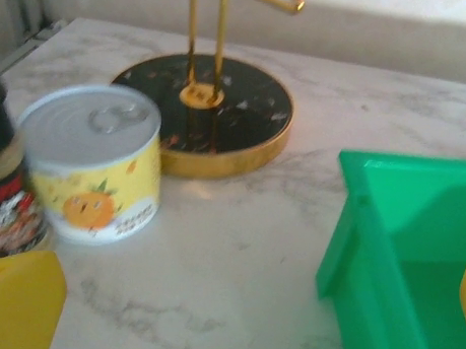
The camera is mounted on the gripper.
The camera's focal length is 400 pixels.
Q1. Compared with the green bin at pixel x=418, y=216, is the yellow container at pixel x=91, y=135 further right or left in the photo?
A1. left

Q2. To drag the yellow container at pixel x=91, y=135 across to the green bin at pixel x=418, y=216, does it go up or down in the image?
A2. down

